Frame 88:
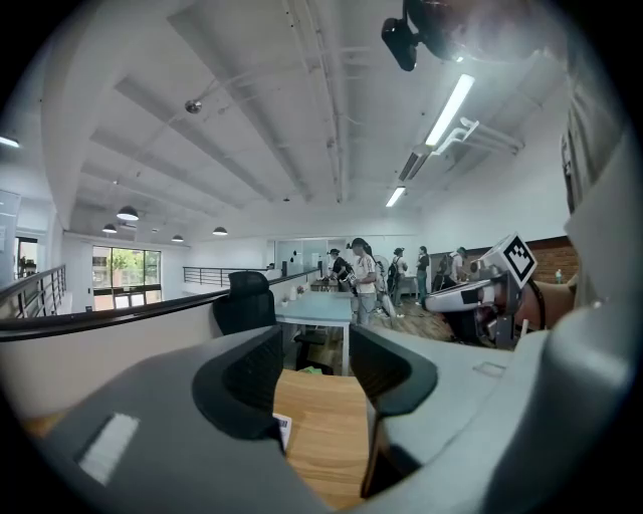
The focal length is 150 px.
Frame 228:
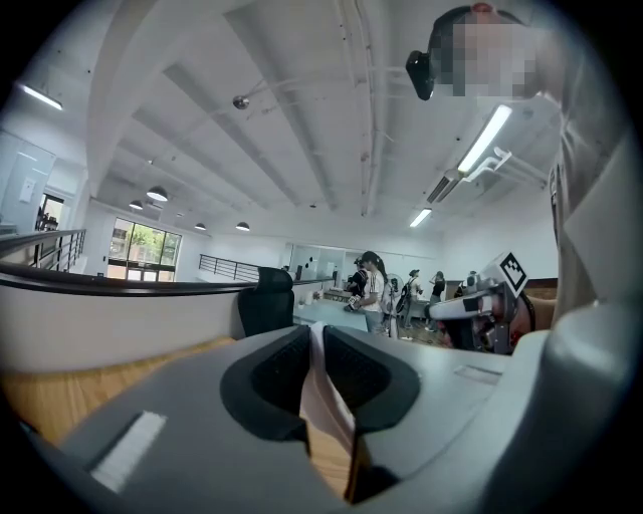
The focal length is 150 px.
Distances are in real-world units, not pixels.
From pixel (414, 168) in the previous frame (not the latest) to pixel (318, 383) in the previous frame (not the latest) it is 3.20 m.
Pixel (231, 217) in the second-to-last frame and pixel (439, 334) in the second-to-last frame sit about 7.64 m from each other.
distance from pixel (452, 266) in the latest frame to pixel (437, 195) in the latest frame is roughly 2.86 m
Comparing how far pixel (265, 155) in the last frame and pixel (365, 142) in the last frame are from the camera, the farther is pixel (265, 155) in the last frame.
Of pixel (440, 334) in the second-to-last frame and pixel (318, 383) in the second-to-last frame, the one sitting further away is pixel (440, 334) in the second-to-last frame.
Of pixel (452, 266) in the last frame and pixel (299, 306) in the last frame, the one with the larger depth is pixel (452, 266) in the last frame.
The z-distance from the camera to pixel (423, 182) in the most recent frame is 2.93 m.
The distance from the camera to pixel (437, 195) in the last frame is 2.29 m.
